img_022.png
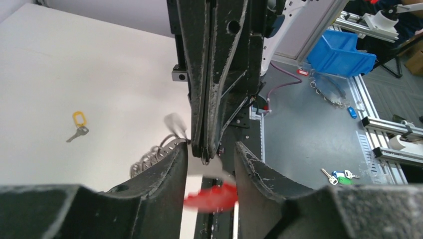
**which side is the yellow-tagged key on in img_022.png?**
Left.

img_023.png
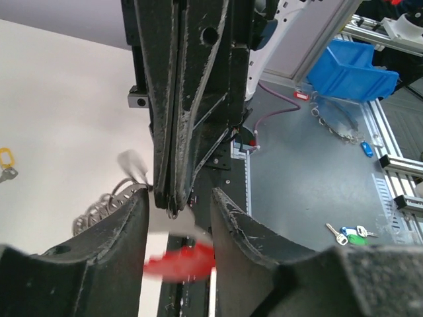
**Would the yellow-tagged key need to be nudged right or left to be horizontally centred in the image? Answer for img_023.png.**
Right.

